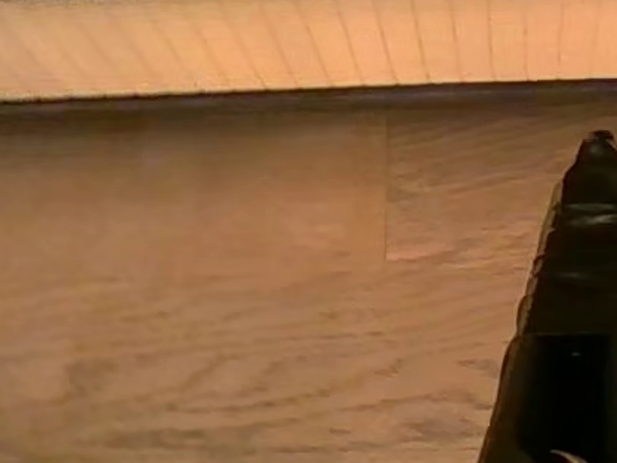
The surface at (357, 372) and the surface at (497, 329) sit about 11 cm from each other.
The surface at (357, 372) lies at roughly 70 cm from the camera.
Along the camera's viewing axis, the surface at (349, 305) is 72 cm out.
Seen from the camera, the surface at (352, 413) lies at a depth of 69 cm.
